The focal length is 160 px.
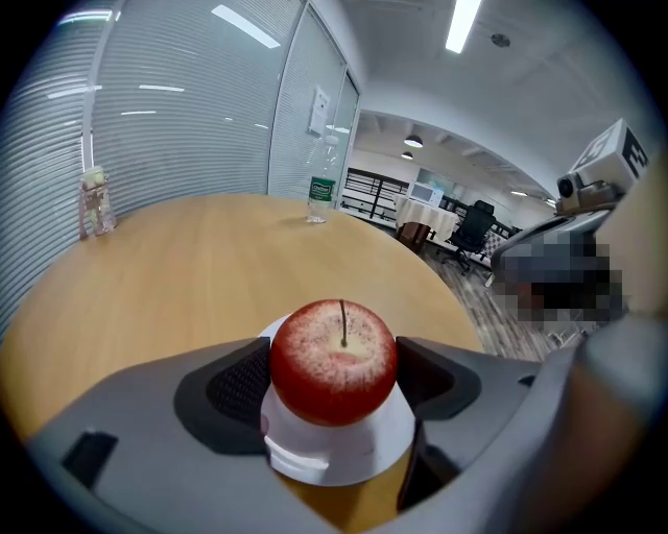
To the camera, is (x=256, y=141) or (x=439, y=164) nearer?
(x=256, y=141)

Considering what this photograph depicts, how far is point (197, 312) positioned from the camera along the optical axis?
0.139m

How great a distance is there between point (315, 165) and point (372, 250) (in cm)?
177.2

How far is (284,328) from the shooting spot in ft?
0.310

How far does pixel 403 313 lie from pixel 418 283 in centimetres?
9.9

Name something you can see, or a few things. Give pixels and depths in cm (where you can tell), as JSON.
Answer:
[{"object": "red apple", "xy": [334, 360], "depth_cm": 7.8}, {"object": "small white plate", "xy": [339, 460]}, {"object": "small glass jar", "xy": [97, 203]}]

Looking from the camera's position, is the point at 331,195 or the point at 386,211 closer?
the point at 331,195

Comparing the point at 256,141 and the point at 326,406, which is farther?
the point at 256,141

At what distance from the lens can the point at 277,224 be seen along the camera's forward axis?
36.8 cm

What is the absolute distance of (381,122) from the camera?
3111 millimetres

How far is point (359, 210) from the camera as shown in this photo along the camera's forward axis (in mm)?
3477

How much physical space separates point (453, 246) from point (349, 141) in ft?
9.170

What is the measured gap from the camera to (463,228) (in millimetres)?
2152

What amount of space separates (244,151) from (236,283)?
103.1 centimetres

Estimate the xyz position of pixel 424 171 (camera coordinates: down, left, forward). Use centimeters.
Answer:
(-245.4, -233.5, 342.7)

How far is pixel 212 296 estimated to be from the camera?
162 mm

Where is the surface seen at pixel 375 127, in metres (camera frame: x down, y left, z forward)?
(-3.569, -1.046, 3.236)

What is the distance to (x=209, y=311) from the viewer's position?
0.145 metres
